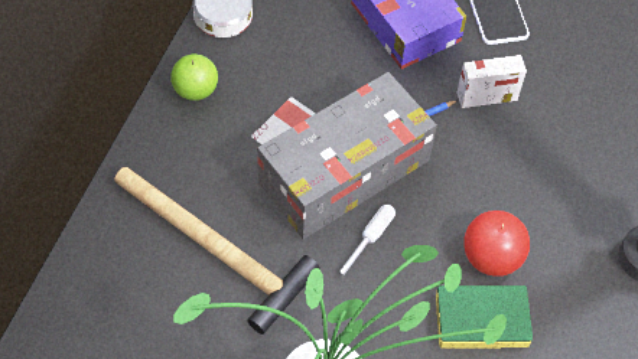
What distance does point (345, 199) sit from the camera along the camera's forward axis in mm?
1448

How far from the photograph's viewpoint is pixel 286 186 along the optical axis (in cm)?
140.4

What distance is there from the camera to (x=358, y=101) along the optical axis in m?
1.463

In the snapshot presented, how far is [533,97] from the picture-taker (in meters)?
1.585

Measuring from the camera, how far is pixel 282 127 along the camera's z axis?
1.546m

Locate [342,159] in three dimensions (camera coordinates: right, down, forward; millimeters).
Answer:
(30, -26, 1418)

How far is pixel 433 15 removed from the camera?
1.578m

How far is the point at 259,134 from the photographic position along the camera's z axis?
5.049ft

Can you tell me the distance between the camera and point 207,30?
5.287ft

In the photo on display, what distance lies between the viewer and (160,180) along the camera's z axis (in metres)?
1.499
